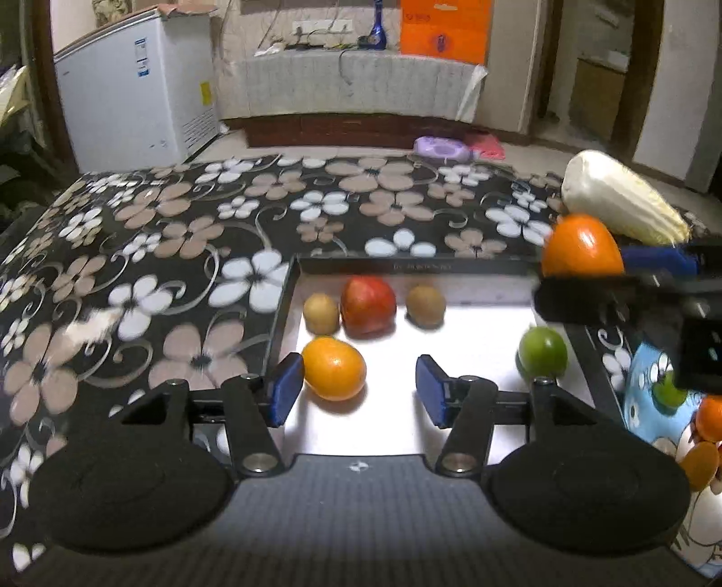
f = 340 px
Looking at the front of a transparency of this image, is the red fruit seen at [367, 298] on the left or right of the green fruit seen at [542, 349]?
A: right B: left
B
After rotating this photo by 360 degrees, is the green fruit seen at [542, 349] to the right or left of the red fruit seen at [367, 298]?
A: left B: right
B
